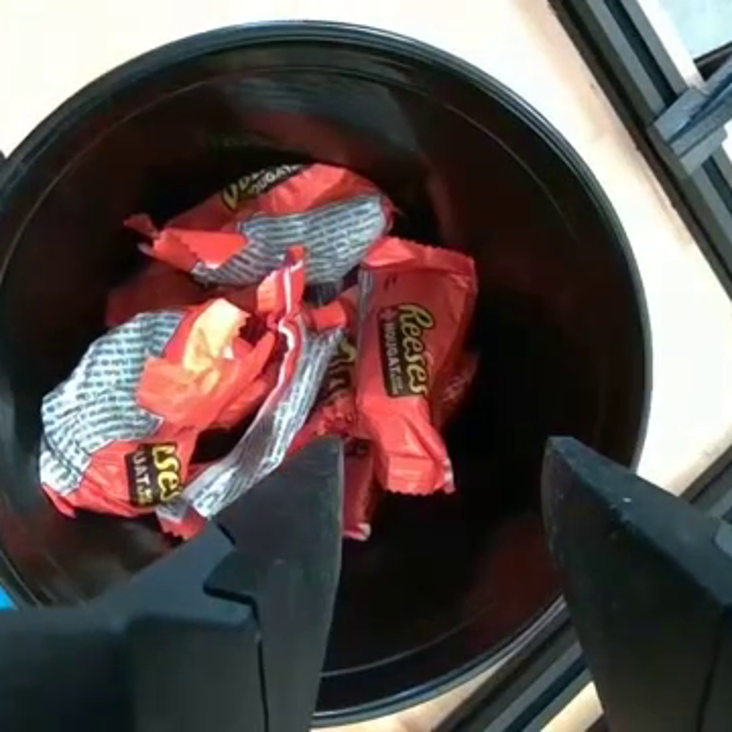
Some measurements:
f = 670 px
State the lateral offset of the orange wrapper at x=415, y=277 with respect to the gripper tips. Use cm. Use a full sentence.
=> The arm's lateral step to align the jaws with the orange wrapper at x=415, y=277 is 0.5 centimetres left.
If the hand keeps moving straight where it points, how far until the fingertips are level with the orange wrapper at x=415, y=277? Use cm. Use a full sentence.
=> Measured along the approach axis, the fingertips are short of the orange wrapper at x=415, y=277 by 10.8 centimetres.
